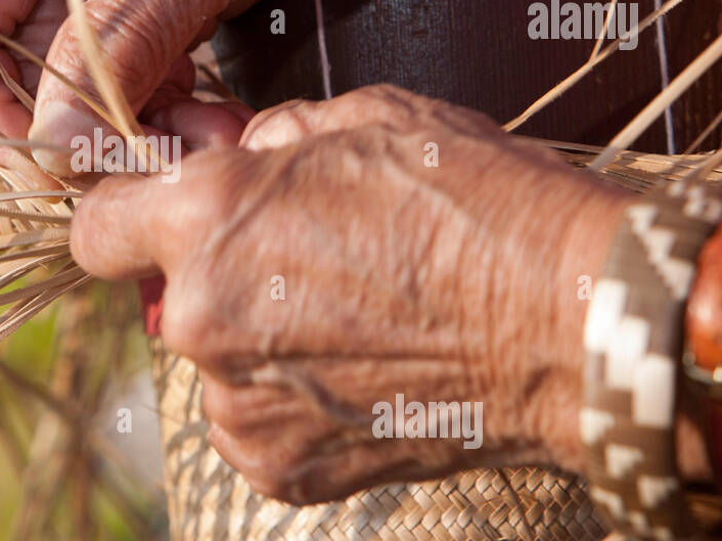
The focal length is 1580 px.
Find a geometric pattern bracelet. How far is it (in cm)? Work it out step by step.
Position in the image: (643, 363)
Opposite edges: (625, 533), (667, 187)
Span in the image = sqrt((667 - 625)^2 + (533 - 187)^2) = 349 px
Physical span ≈ 7.0 cm
Distance from the camera = focal length * physical span / span in the image = 1580 * 7.0 / 349 = 31.7 cm
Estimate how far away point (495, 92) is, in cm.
43.1
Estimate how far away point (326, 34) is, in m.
0.447
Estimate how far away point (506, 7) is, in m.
0.422
